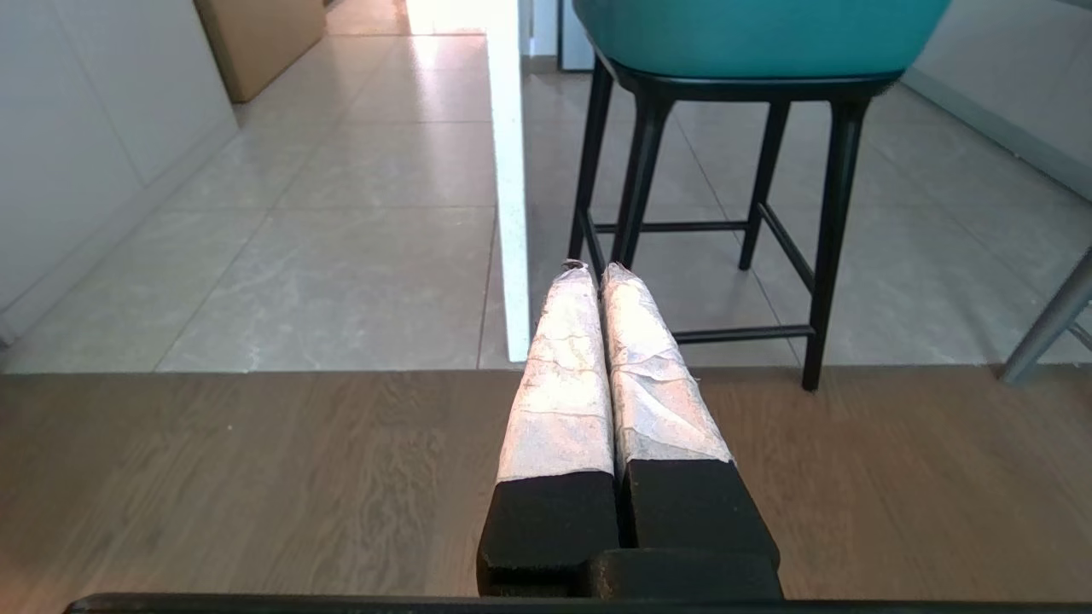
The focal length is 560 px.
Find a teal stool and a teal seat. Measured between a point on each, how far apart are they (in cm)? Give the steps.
Teal stool: at (779, 52), depth ~ 60.5 cm
Teal seat: at (706, 39), depth ~ 59.4 cm
Offset in the image plane ~ 8.3 cm
Depth offset = 60.5 - 59.4 = 1.1 cm
Straight-line distance = sqrt(offset in the image plane**2 + depth offset**2) = sqrt(8.3**2 + 1.1**2) = 8.4 cm
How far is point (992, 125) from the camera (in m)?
1.79
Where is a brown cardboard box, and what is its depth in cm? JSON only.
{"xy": [263, 31], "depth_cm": 223.6}
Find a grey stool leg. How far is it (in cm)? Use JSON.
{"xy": [1021, 359], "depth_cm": 97.9}
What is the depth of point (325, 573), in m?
0.76
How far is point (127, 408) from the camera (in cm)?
97.9
